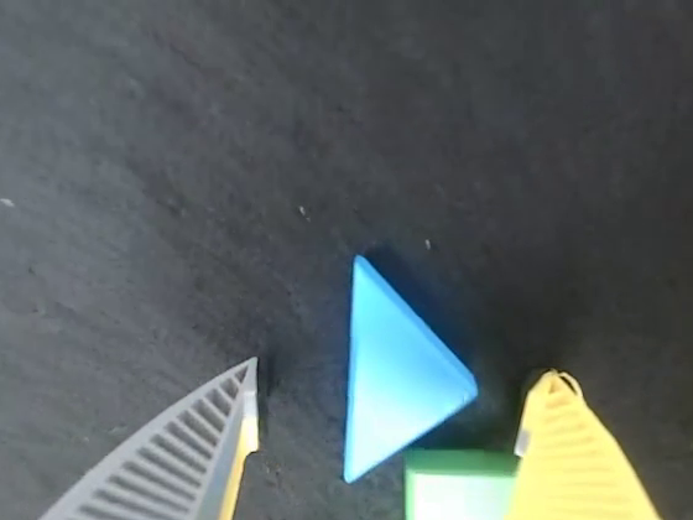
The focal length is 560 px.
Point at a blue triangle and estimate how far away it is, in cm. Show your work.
Location: (395, 370)
Edges: (347, 368), (472, 374)
Apparent size = √((472 − 347)² + (374 − 368)²) = 125 px
Actual size ≈ 2.2 cm
Depth = focal length × actual size ÷ apparent size = 560 × 2.2 ÷ 125 = 9.9 cm
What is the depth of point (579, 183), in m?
0.087
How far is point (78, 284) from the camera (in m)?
0.105
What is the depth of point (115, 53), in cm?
8.9
